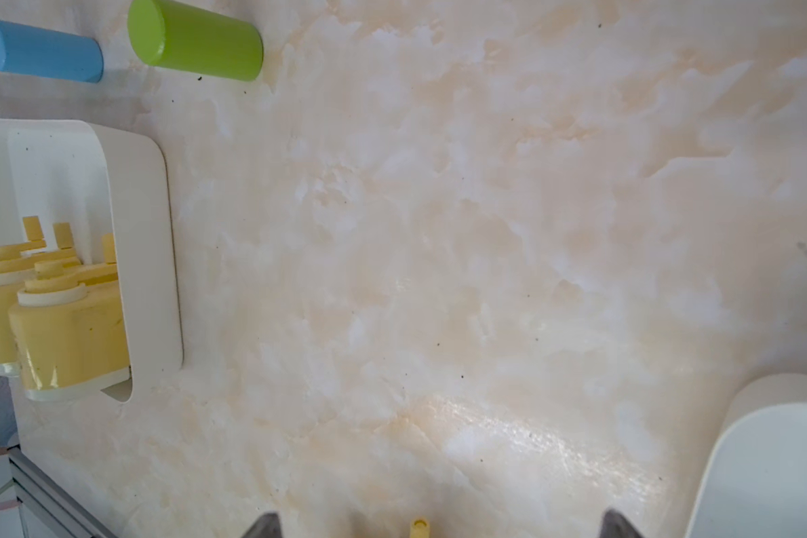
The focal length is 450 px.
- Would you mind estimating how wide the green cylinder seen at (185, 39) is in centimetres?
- 3.0 cm
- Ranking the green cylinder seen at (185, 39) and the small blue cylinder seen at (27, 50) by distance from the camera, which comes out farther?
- the small blue cylinder
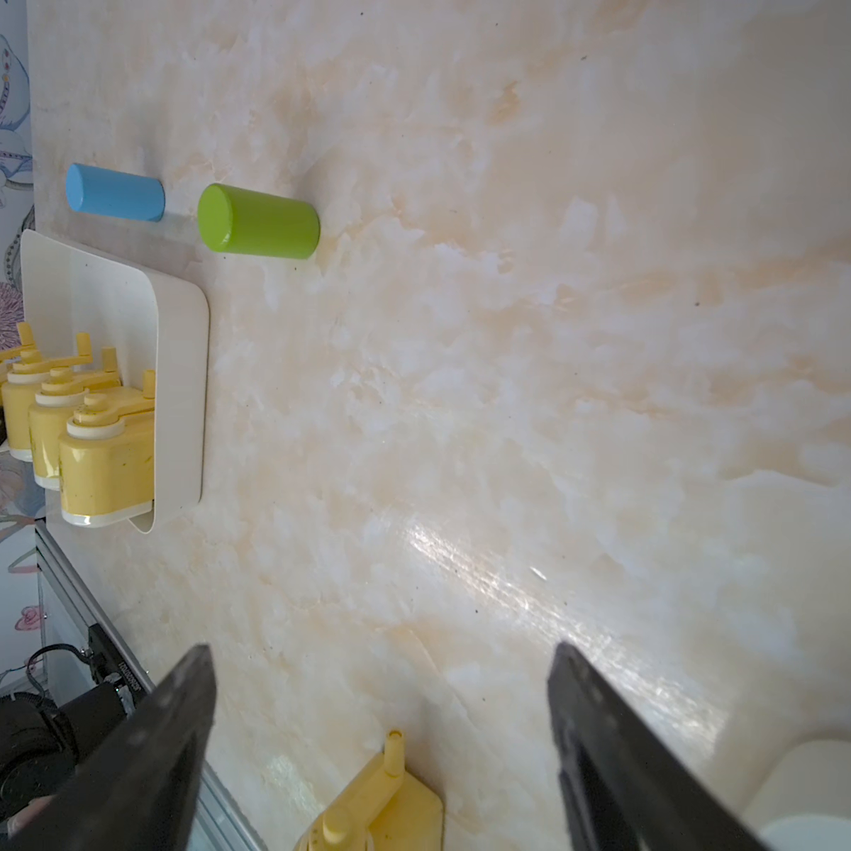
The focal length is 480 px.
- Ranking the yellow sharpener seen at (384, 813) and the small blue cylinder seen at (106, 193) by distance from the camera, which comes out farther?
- the small blue cylinder
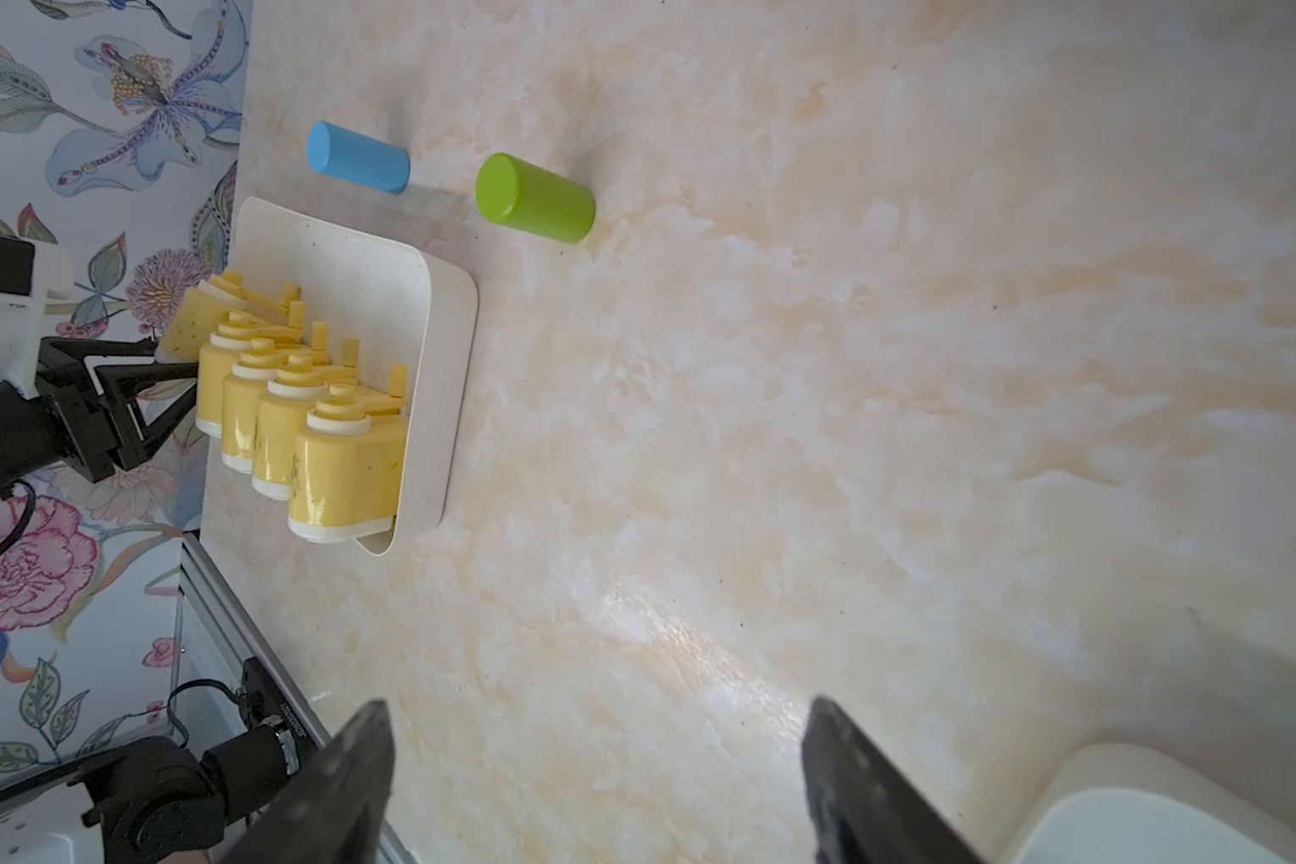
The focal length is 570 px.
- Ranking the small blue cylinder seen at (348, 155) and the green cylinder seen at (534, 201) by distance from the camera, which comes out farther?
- the small blue cylinder
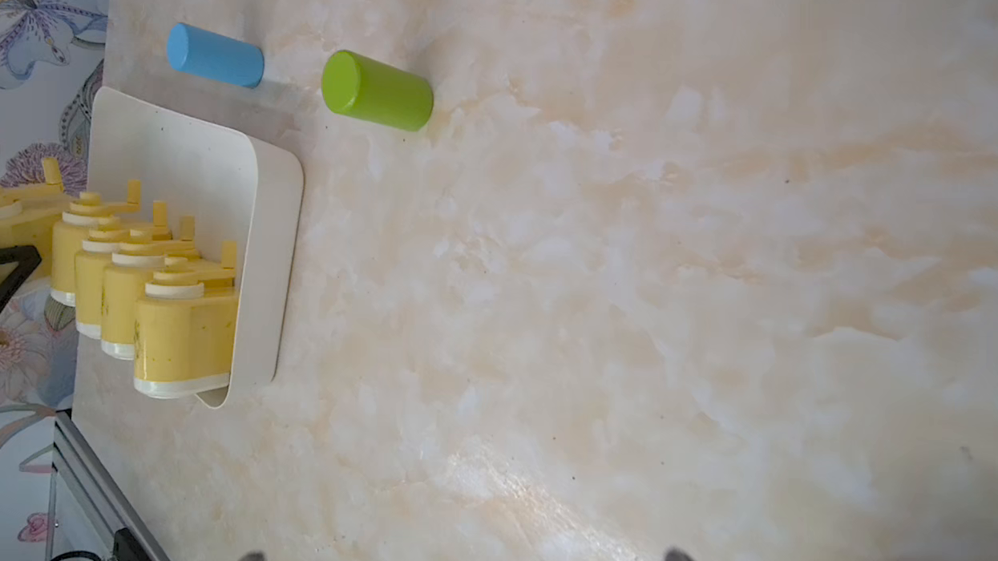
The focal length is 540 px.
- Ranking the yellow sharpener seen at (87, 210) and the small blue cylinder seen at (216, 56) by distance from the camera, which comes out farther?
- the yellow sharpener
